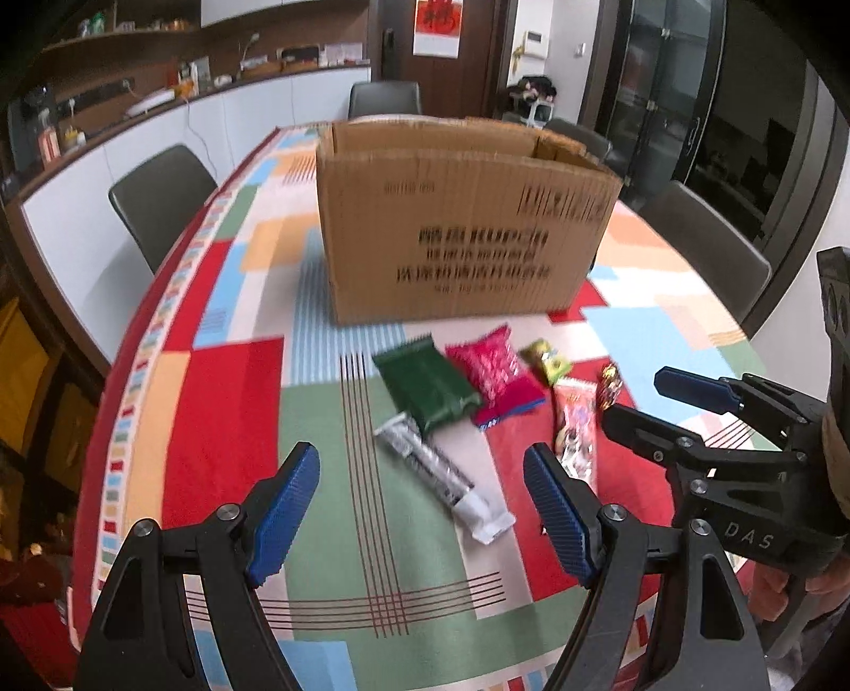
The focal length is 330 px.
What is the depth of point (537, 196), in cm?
20.4
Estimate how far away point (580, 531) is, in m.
0.066
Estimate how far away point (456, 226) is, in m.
0.218
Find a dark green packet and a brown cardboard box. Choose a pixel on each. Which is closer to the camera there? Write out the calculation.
Dark green packet: at (426, 387), depth ≈ 23.2 cm
Brown cardboard box: at (444, 217), depth ≈ 21.1 cm
Compare the depths: 21.1 < 23.2
Answer: brown cardboard box
